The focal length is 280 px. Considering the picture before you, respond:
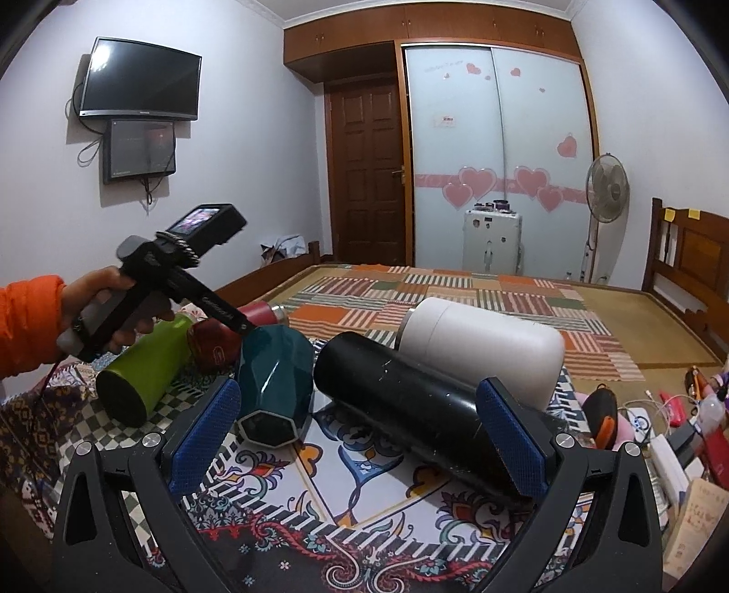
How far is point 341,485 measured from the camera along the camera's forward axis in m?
0.161

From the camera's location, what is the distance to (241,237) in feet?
5.813

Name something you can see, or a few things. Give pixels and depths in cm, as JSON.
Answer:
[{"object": "white cup", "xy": [488, 347], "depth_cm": 18.7}, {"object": "black cup", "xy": [401, 402], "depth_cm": 17.0}, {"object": "red cup", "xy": [219, 349], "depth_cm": 28.5}, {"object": "green cup", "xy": [141, 365], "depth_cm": 20.7}, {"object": "teal faceted cup", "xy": [274, 388], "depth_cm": 18.5}]

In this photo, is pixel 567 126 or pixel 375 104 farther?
pixel 375 104

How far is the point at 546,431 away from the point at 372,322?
0.766m

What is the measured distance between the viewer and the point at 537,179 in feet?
5.278

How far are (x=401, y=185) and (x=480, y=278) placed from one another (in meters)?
1.715

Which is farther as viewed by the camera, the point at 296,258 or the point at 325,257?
the point at 325,257

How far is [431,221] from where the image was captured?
203.7 cm

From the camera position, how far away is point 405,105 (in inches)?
67.37

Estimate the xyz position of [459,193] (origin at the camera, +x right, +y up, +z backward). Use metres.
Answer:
(0.763, 0.805, -1.882)

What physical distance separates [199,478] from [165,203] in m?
1.522

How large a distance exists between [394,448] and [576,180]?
2.303 meters

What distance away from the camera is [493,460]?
0.396 ft

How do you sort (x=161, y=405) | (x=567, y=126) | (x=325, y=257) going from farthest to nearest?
(x=325, y=257)
(x=567, y=126)
(x=161, y=405)

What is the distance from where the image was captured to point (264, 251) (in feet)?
6.500

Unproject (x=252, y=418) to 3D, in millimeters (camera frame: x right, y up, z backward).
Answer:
(-71, -80, -172)

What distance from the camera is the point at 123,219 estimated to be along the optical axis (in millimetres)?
913
